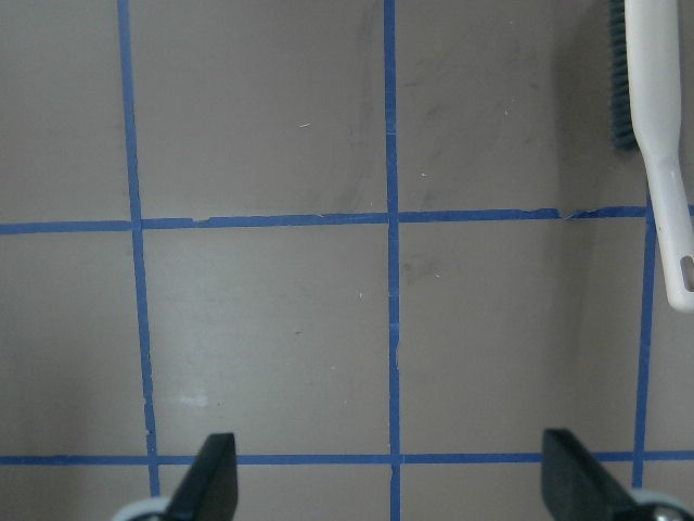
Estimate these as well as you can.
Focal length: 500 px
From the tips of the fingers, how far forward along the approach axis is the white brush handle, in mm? 254 mm
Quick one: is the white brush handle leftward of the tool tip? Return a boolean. false
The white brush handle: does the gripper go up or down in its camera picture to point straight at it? up
